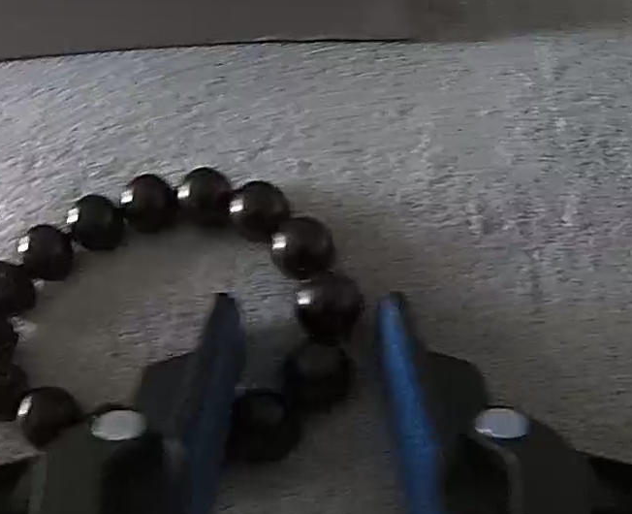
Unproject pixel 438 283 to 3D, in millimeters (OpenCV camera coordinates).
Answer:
(27, 6, 128)

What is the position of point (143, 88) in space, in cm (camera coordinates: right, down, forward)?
(-5.6, -5.3, 18.1)

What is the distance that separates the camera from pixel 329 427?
0.112 meters

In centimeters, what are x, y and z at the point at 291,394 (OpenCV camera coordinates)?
(-0.5, 2.7, 11.4)

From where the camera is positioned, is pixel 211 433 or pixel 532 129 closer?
pixel 211 433

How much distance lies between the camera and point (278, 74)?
0.177 m

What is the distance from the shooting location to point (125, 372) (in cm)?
12.4

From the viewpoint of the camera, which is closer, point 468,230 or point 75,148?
point 468,230

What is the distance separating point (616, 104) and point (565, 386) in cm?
8.9

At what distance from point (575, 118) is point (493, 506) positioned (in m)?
0.118

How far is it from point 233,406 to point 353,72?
0.109m

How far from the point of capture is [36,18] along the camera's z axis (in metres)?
0.184

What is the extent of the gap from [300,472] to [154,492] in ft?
0.137

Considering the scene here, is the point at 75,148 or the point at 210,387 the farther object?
the point at 75,148

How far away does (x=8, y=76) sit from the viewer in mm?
198

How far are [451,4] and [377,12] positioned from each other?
0.120 ft

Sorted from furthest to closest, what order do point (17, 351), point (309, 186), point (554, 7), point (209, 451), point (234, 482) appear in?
point (554, 7)
point (309, 186)
point (17, 351)
point (234, 482)
point (209, 451)

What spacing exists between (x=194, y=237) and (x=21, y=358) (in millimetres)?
52

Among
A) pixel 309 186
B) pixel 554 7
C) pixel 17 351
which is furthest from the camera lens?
pixel 554 7

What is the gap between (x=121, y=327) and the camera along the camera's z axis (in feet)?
0.429

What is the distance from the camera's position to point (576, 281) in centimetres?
12.3

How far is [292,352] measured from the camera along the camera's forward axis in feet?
0.380

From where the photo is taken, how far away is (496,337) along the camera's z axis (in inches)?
4.68
